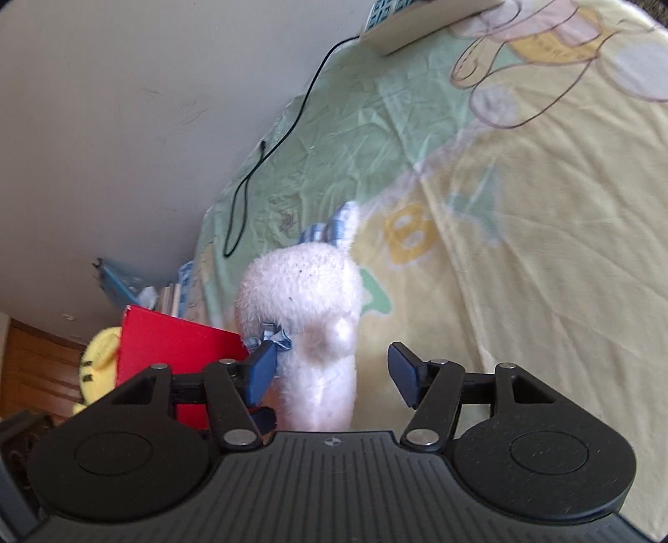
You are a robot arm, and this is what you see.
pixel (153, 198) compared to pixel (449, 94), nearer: Pixel (449, 94)
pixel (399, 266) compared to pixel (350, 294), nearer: Pixel (350, 294)
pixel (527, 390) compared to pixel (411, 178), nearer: Pixel (527, 390)
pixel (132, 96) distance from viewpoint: 39 centimeters
